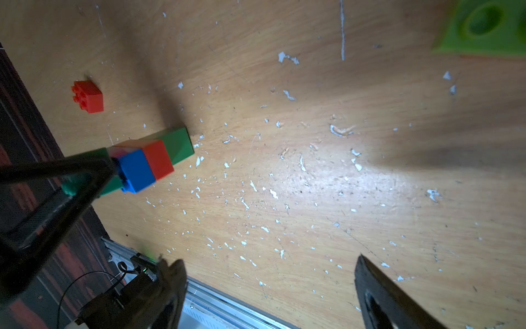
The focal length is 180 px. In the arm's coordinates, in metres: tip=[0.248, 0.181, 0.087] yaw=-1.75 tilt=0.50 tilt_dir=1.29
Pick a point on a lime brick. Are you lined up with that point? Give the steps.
Lime brick: at (481, 28)
Where the gripper would land: (312, 190)
Offset right in the picture ≈ 0.058 m
Offset up in the picture ≈ 0.099 m
Picture right, in the arm's axes = (cos(yaw), sin(yaw)) = (cos(-1.75), sin(-1.75)) = (-0.178, -0.984)
Picture up, in the arm's axes = (-sin(yaw), cos(yaw)) = (0.984, -0.178)
Move = offset right * picture right + offset up * picture up = 0.058 * (-0.178, -0.984) + 0.099 * (0.984, -0.178) = (0.087, -0.075) m
New position = tip + move = (0.248, 0.181) + (0.087, -0.075) = (0.335, 0.106) m
Distance to move = sqrt(0.087^2 + (-0.075)^2) = 0.115 m
Lined up (within 0.02 m)? 0.115 >= 0.02, so no
